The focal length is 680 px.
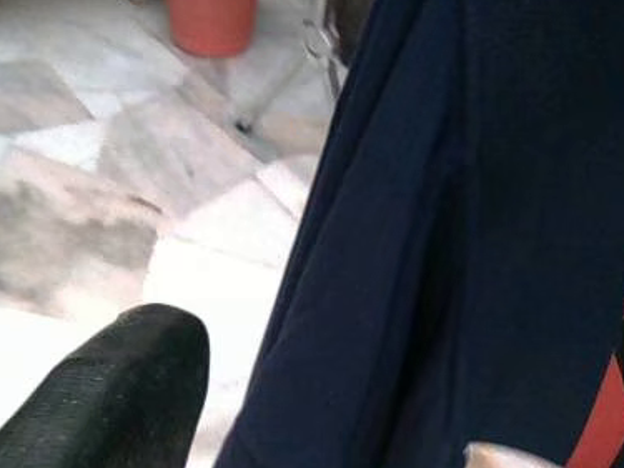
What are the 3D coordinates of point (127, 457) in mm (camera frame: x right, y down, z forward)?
(-18, 22, 68)

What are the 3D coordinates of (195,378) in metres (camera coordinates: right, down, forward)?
(-0.015, 0.019, 0.091)

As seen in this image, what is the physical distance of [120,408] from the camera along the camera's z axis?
7.1 cm

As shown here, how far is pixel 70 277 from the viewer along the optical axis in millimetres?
1164

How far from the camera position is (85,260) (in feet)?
3.905

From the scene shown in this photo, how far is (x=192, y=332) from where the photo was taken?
0.096 m

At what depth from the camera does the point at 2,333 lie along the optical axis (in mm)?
1076

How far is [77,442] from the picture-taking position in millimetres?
64

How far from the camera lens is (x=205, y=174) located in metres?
1.372

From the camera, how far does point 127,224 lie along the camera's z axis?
4.129 ft

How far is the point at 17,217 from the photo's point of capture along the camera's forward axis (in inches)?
49.14

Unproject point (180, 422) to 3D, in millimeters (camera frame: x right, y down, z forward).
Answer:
(-16, 23, 83)
